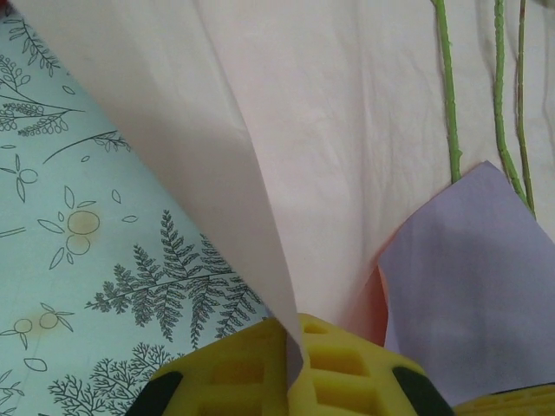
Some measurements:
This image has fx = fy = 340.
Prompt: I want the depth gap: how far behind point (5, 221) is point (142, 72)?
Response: 2.5 cm

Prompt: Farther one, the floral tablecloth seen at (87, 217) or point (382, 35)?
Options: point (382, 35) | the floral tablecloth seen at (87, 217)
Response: point (382, 35)

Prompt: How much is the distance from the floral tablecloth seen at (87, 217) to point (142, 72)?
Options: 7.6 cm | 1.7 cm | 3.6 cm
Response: 7.6 cm

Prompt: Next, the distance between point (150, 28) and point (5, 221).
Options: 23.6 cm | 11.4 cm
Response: 11.4 cm

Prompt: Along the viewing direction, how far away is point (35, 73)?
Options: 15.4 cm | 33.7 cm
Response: 15.4 cm

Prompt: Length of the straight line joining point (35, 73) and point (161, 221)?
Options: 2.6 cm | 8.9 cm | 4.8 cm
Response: 8.9 cm

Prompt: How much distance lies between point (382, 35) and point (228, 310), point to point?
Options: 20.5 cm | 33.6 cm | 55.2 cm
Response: 20.5 cm

